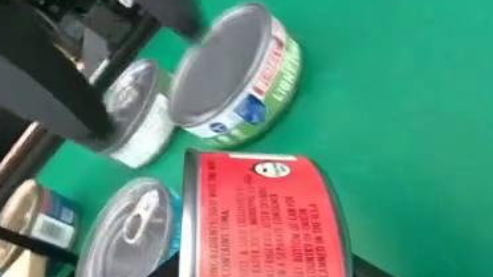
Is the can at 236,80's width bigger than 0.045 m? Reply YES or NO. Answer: YES.
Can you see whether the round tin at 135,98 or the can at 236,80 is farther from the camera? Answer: The round tin.
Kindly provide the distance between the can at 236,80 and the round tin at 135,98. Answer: 11.8 cm.
